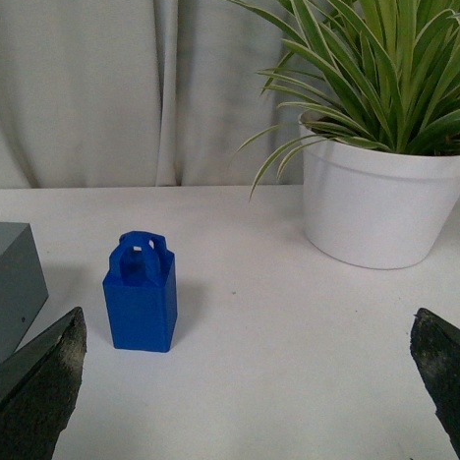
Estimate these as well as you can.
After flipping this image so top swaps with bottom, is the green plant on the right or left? right
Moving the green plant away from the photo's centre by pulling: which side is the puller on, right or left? right
